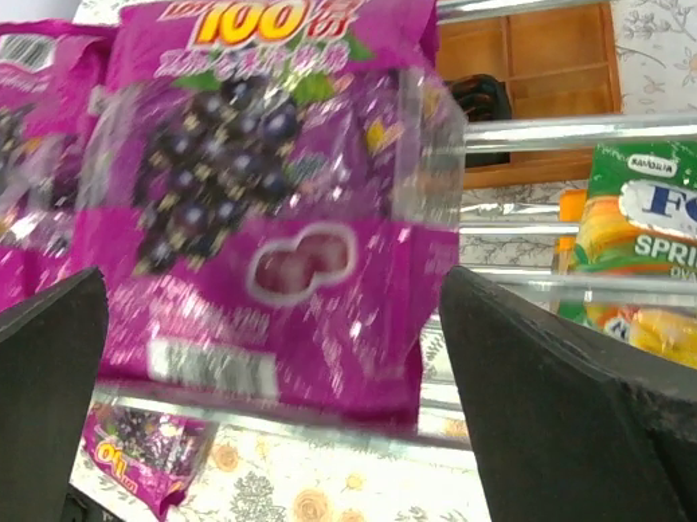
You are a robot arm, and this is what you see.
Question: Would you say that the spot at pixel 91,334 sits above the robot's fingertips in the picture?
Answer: no

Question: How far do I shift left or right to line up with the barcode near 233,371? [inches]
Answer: 0.5 in to the left

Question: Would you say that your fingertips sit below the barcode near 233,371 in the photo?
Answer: no

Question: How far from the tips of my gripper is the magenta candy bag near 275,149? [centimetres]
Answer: 6.2 cm

